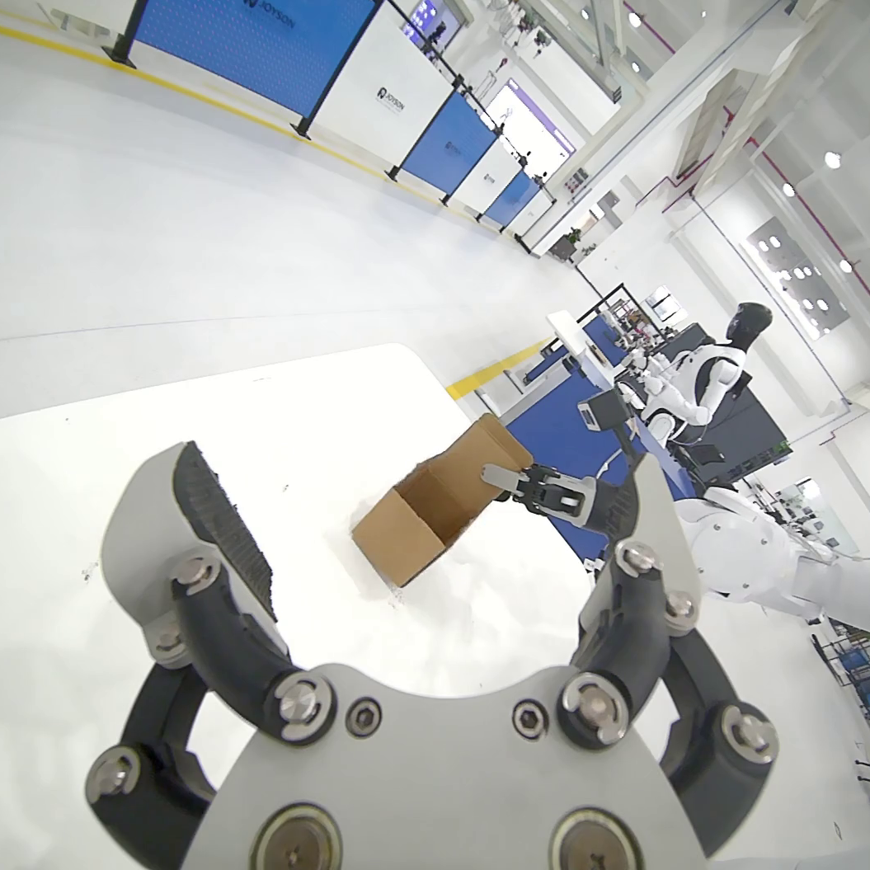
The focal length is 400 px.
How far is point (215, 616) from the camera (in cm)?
6.9
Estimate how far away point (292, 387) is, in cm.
49.9
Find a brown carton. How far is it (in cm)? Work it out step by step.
Position in the image: (398, 520)
Endpoints: (371, 563), (510, 434)
Size in pixels = sqrt((510 - 371)^2 + (563 - 434)^2) = 190 px
True size ≈ 20.7 cm
Depth = focal length * true size / size in pixels = 400 * 20.7 / 190 = 43.6 cm
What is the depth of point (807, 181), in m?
4.822
